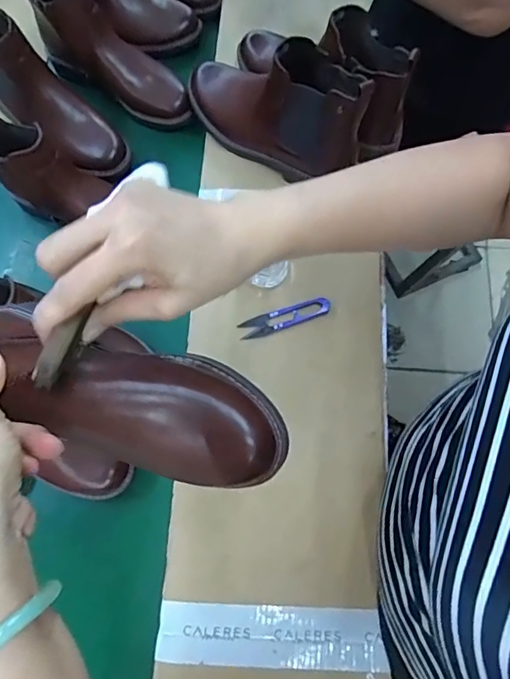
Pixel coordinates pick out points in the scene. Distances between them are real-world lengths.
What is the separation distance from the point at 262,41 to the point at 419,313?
0.91 meters

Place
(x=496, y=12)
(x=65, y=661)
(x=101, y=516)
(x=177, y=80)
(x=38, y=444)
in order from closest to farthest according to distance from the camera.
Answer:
(x=65, y=661)
(x=38, y=444)
(x=496, y=12)
(x=101, y=516)
(x=177, y=80)

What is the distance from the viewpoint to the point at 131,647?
2.078 feet

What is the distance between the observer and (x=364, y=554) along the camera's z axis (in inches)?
22.46

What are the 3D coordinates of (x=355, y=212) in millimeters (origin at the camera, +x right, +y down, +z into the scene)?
(63, -80, 309)

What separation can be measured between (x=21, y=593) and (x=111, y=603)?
482 millimetres

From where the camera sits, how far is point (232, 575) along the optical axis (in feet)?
1.86

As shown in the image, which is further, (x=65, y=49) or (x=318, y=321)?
(x=65, y=49)

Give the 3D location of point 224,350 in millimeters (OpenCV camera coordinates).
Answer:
(-37, 12, 632)

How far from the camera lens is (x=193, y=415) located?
1.154ft

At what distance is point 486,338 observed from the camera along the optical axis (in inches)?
56.79

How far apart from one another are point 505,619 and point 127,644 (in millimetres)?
549

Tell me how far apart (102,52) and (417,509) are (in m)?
0.71

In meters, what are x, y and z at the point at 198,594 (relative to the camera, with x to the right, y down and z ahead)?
(-0.060, 0.274, 0.554)

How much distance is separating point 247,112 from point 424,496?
0.50 metres

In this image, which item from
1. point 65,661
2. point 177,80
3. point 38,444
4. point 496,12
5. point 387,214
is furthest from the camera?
point 177,80

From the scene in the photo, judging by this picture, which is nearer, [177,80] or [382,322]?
[382,322]

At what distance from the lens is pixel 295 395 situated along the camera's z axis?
0.63m

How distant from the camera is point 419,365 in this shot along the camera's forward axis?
1431 millimetres

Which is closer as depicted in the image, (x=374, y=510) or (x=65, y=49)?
(x=374, y=510)

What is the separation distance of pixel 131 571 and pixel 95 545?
5.8cm

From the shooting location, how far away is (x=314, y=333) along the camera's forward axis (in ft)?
2.10

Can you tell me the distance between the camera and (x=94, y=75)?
0.74 meters
